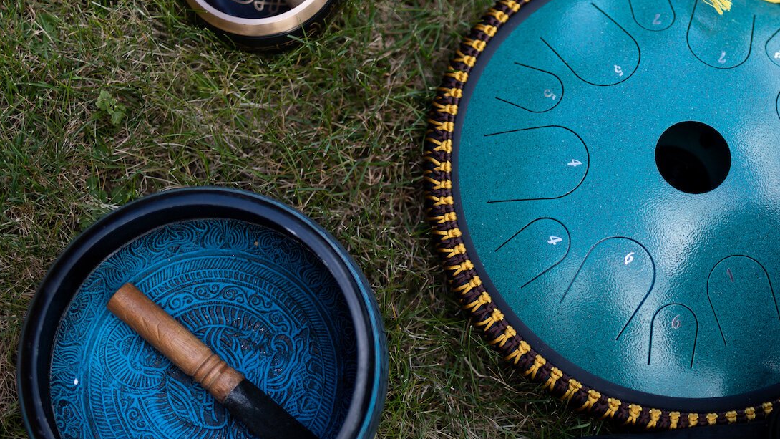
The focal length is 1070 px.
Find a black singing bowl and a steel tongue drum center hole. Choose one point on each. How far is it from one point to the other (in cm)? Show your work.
Black singing bowl: at (162, 410), depth ~ 76.2 cm
Steel tongue drum center hole: at (692, 157), depth ~ 85.3 cm
Offset in the image plane ~ 43.0 cm
Depth offset = 85.3 - 76.2 = 9.1 cm
Total distance = sqrt(offset in the image plane**2 + depth offset**2) = sqrt(43.0**2 + 9.1**2) = 44.0 cm
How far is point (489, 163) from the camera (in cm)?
81.5
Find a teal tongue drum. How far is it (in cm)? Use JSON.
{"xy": [663, 180], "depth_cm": 79.3}
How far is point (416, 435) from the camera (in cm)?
86.3
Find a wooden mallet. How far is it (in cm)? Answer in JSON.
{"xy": [215, 377], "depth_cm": 72.9}
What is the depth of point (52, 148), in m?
0.886
